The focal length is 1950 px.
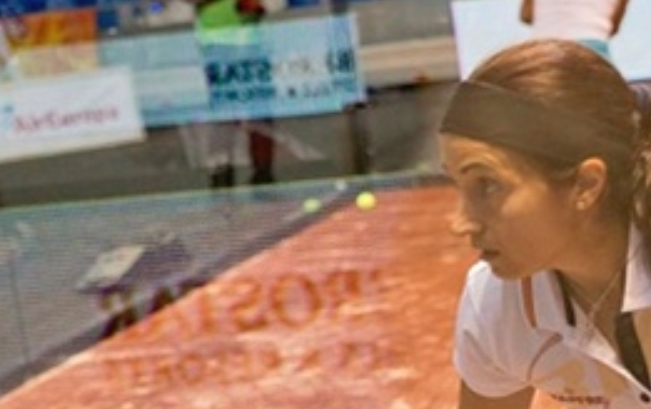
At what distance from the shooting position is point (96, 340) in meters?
8.37

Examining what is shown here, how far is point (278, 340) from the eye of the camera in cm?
780

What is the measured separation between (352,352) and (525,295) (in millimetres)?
4906

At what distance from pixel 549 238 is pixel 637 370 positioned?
0.19 m

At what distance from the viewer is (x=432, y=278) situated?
848cm

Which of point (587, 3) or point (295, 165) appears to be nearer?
point (587, 3)

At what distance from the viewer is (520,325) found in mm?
2327

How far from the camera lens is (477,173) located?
2.22 m

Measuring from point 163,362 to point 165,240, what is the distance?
2.52 meters

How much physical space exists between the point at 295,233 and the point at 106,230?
1003mm

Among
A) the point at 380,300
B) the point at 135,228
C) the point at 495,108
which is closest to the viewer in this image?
the point at 495,108

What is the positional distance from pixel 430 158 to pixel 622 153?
898 centimetres

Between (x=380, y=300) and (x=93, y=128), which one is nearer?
(x=380, y=300)

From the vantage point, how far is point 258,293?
8.91 metres

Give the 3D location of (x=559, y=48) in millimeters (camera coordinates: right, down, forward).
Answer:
(263, -175, 2192)

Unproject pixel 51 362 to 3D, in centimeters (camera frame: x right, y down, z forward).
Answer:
(-113, 65, 804)

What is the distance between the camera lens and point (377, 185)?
1115 cm

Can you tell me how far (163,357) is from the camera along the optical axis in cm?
775

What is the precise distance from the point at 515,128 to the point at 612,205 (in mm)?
159

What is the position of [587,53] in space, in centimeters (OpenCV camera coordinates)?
(30, -17, 222)

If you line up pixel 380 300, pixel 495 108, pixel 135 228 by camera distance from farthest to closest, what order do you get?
1. pixel 135 228
2. pixel 380 300
3. pixel 495 108

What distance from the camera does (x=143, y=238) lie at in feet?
33.5

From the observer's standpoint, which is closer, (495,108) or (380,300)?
(495,108)
